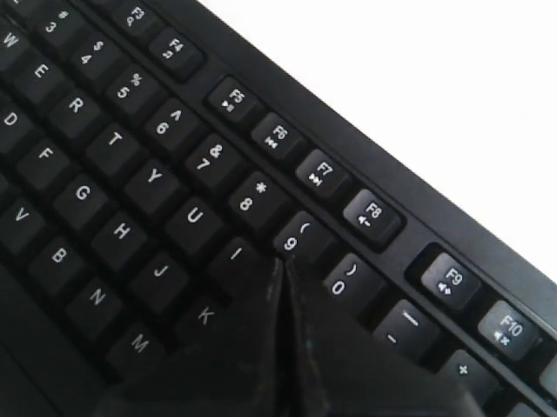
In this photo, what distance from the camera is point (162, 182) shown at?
0.13 m

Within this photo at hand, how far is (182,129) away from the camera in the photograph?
0.450ft

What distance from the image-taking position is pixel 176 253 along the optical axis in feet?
0.43

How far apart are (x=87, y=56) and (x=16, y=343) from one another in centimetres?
9.4

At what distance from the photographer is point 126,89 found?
142mm

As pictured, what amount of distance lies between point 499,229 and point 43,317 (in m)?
0.15

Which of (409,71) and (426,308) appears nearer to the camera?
(426,308)

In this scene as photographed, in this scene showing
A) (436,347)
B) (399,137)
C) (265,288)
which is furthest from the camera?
(399,137)

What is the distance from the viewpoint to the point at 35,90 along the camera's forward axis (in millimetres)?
145

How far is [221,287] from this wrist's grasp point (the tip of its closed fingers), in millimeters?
20

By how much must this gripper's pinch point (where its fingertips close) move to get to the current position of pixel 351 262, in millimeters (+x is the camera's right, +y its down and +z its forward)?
(19, -13, 3)

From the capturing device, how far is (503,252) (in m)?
0.12

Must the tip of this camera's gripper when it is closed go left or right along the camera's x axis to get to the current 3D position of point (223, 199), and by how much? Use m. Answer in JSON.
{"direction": "left", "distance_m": 0.018}

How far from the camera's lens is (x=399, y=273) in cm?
12.2

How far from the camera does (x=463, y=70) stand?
163 millimetres

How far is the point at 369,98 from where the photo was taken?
0.525 ft

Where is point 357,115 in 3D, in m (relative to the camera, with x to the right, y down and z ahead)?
(0.029, -0.028, 0.157)

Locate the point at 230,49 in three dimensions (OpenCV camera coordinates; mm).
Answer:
(-16, -47, 144)

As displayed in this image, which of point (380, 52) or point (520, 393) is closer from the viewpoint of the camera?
point (520, 393)

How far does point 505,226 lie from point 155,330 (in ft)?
0.39

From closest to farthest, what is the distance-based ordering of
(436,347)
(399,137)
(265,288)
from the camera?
(265,288)
(436,347)
(399,137)

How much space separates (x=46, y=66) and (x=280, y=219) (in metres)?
0.10

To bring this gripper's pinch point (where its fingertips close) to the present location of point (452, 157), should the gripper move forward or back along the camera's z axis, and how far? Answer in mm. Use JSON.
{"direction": "forward", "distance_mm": 35}

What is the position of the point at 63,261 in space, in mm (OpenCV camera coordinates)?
(-66, 22, 133)

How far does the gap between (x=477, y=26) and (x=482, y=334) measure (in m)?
0.12

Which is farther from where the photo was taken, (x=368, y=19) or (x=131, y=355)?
(x=368, y=19)

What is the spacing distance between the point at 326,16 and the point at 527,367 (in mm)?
135
